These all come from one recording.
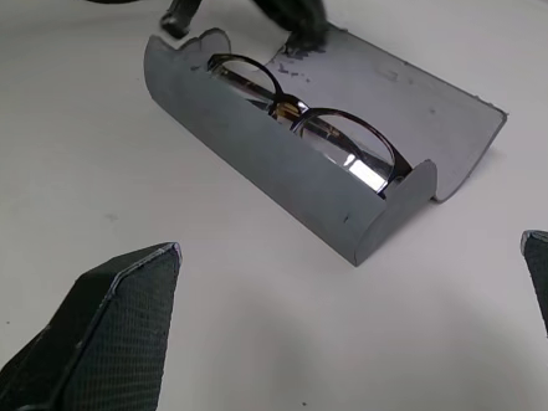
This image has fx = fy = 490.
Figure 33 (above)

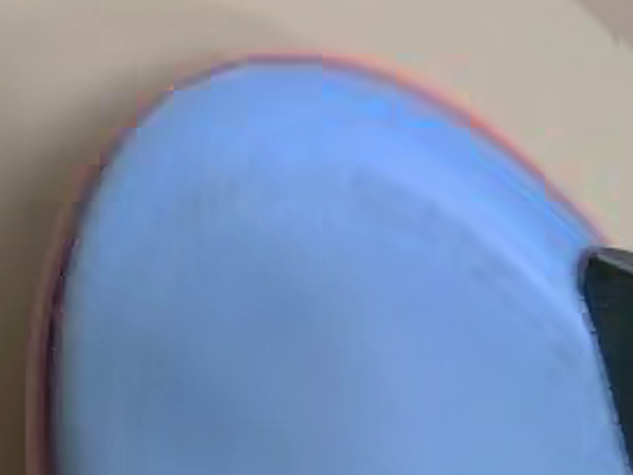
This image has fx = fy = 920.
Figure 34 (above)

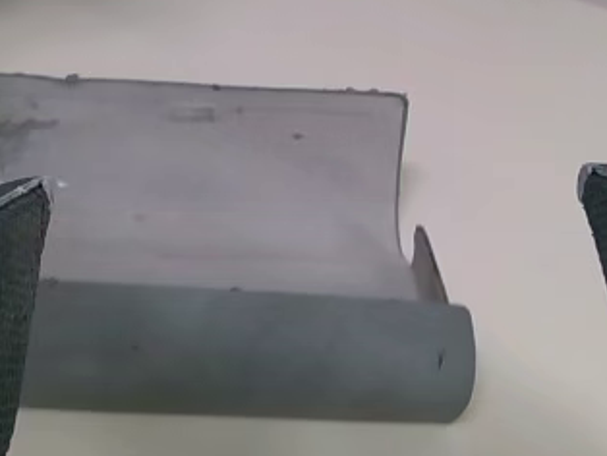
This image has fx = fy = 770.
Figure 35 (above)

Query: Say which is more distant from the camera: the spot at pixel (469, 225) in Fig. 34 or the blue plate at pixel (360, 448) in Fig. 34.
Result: The spot at pixel (469, 225) in Fig. 34.
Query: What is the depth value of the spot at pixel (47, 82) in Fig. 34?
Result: 0.200 meters.
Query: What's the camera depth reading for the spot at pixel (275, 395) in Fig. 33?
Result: 0.162 meters.
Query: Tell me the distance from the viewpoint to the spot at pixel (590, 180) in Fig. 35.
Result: 0.101 meters.
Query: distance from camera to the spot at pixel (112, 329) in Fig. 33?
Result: 0.070 meters.
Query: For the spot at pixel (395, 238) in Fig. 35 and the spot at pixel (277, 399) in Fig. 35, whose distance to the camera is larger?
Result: The spot at pixel (395, 238) in Fig. 35.
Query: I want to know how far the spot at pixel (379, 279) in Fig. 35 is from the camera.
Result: 0.257 meters.
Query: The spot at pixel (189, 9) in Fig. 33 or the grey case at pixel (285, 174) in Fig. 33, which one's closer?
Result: The grey case at pixel (285, 174) in Fig. 33.
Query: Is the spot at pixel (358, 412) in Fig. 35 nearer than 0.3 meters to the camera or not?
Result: Yes.
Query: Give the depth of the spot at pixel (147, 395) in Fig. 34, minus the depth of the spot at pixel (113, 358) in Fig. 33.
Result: 0.090 meters.
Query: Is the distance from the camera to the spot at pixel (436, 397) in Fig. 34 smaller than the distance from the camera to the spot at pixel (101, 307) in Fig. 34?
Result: No.
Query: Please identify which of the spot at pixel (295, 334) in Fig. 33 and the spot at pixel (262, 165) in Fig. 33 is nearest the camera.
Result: The spot at pixel (295, 334) in Fig. 33.
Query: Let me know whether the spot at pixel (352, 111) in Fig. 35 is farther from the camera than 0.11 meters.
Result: Yes.
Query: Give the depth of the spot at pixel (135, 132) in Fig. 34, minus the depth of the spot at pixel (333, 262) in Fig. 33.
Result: -0.034 meters.
